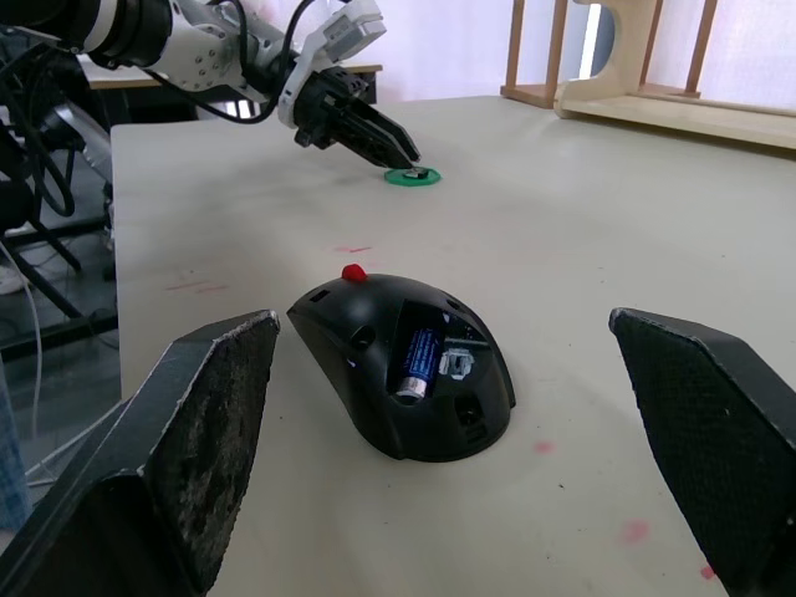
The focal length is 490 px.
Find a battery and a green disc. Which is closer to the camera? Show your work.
Battery: pixel (421, 361), depth ≈ 17.2 cm
Green disc: pixel (396, 177), depth ≈ 42.0 cm
Comparison: 17.2 < 42.0
Closer to the camera: battery
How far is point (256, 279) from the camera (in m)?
0.273
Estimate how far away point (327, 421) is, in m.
0.177
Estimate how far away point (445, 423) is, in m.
0.160
